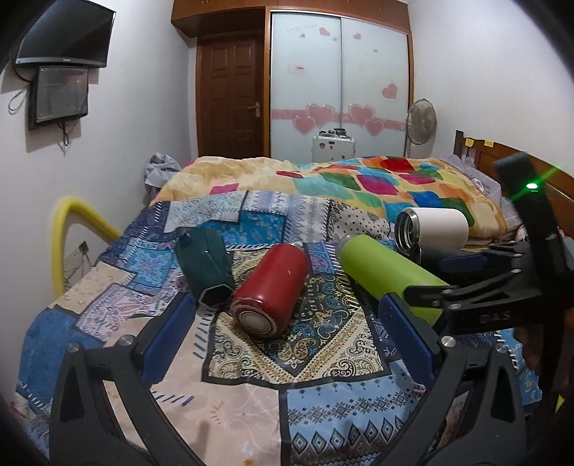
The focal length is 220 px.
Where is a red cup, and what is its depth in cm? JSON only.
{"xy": [269, 290], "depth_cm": 20.3}
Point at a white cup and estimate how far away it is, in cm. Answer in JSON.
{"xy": [434, 228], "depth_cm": 30.0}
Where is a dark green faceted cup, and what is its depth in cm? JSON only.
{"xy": [207, 267], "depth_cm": 24.0}
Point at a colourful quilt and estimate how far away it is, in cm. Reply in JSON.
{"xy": [358, 182], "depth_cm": 78.3}
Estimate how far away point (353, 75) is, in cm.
170.2
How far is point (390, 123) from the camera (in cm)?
192.7
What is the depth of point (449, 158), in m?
1.11
